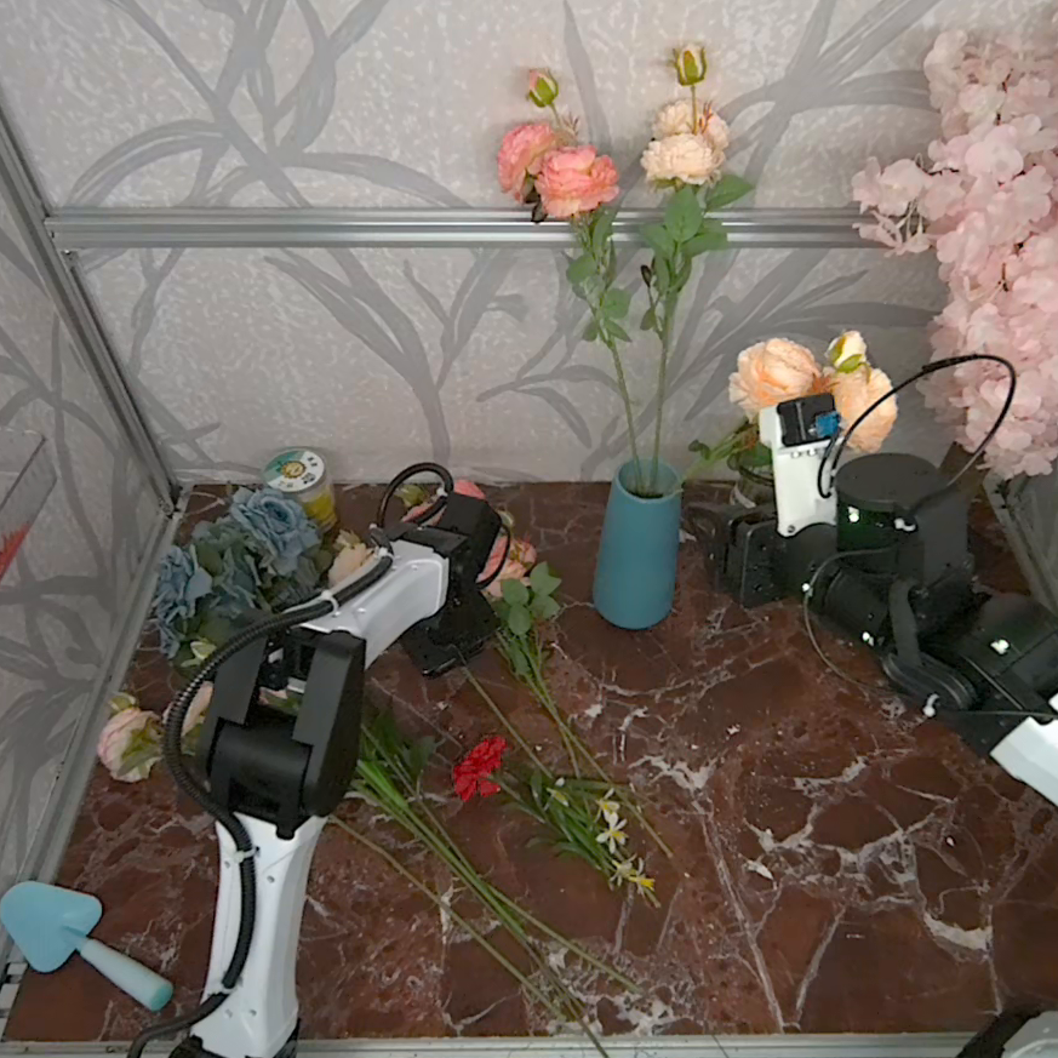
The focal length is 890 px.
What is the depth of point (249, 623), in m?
0.608
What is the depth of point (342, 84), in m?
0.872
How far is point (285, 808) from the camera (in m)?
0.592
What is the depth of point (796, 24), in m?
0.834
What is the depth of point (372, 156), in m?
0.924
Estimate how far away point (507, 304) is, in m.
1.062
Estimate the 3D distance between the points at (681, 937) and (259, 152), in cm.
89.0
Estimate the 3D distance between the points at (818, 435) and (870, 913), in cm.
52.7
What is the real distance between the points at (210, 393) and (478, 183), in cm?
45.0
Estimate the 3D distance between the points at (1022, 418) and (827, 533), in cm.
29.2
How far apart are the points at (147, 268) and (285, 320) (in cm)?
15.7
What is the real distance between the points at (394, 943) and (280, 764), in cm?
34.8
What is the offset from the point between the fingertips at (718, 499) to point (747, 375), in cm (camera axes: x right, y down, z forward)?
3.1, -10.8, 3.8
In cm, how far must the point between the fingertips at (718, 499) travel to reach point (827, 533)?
12.6
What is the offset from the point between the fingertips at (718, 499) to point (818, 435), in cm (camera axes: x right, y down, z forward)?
4.4, -3.3, -12.2
